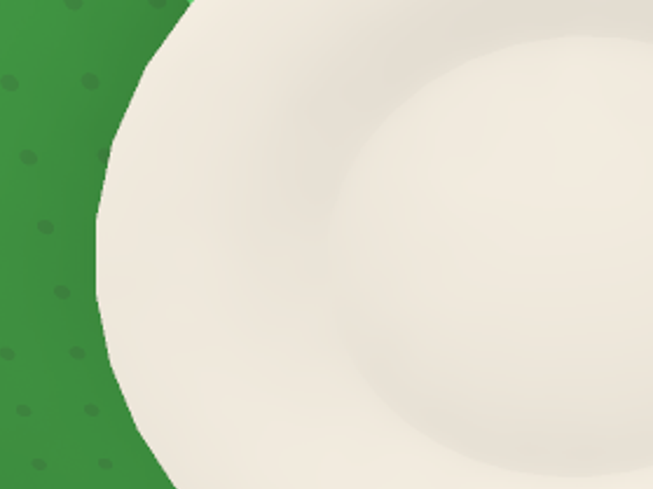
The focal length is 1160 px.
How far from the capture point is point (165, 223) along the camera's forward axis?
20.1cm

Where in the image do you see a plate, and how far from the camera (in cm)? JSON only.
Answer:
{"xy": [590, 244], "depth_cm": 20.7}

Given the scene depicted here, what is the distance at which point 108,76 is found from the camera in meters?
0.211

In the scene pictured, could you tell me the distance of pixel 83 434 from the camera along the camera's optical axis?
0.251m

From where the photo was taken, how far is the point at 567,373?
221 mm

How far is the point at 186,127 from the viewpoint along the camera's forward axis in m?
0.191

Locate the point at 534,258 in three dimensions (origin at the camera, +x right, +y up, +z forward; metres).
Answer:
(0.038, -0.003, 0.210)

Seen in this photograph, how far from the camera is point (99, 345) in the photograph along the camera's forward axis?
0.239 m

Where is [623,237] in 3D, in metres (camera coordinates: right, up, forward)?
(0.054, 0.001, 0.206)

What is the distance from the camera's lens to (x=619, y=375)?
0.722 ft

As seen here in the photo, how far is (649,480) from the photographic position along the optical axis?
0.230 metres
